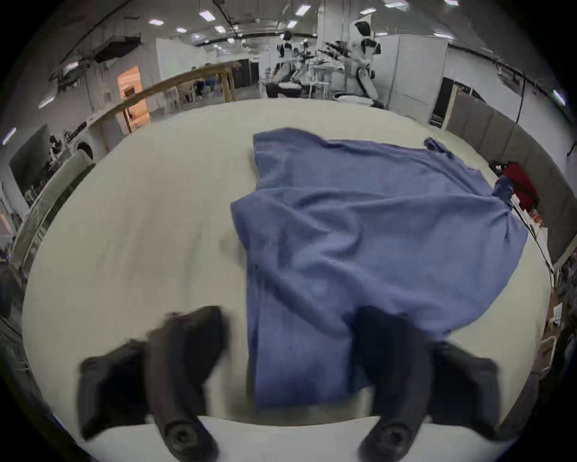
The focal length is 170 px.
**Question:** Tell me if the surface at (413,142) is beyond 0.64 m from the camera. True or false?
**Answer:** False

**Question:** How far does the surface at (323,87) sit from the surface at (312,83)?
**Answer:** ~0.39 m

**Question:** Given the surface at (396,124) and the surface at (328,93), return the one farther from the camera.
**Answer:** It's the surface at (328,93).

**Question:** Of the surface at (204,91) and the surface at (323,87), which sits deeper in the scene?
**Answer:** I think the surface at (204,91).

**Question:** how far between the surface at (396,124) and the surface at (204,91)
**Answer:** approx 4.83 m

